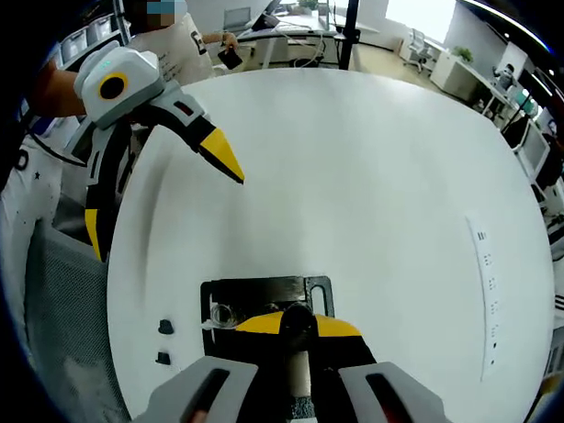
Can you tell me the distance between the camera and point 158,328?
6.23 inches

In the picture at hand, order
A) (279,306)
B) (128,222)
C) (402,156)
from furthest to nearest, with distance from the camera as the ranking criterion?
(402,156), (128,222), (279,306)

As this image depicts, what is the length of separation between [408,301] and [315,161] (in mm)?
218

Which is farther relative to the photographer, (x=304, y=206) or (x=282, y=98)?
(x=282, y=98)

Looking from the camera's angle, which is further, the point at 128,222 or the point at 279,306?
the point at 128,222

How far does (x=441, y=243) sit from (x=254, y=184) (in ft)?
0.876

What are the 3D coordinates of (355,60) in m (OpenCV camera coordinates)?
(1.047, -2.275, 2.079)

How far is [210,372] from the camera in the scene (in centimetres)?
4.3

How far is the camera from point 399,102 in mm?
344

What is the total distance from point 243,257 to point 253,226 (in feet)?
0.123

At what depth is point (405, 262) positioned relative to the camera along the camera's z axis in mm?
191

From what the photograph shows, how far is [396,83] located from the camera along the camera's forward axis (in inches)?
15.69

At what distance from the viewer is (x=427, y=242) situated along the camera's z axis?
199 mm

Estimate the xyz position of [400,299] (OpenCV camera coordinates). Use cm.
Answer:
(13.4, 9.9, 17.3)

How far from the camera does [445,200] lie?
0.740 feet

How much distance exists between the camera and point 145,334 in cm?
16.3

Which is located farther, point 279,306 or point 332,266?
point 332,266

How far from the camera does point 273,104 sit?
33.0 centimetres

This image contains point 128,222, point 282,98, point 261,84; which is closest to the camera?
point 128,222

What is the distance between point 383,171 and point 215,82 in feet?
1.497

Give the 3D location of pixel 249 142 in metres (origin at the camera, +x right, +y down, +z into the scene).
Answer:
(-0.051, -0.106, 0.283)

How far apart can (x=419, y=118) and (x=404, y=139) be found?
0.390 feet

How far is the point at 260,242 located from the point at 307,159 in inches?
5.20
